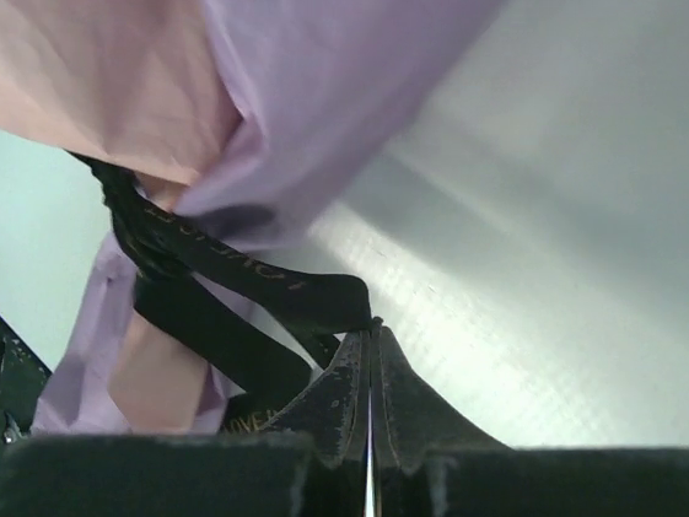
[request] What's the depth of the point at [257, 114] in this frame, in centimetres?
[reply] I'd estimate 14.4 cm.
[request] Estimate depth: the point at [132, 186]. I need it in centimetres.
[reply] The depth is 17.3 cm.
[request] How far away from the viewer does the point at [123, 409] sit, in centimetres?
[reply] The point at [123, 409] sits about 19.2 cm away.
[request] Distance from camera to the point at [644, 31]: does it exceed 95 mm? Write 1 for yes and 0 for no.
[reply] 1
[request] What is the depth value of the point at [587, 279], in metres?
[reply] Somewhere near 0.170 m.
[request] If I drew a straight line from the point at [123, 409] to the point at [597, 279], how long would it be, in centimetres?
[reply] I'd say 17.0 cm.
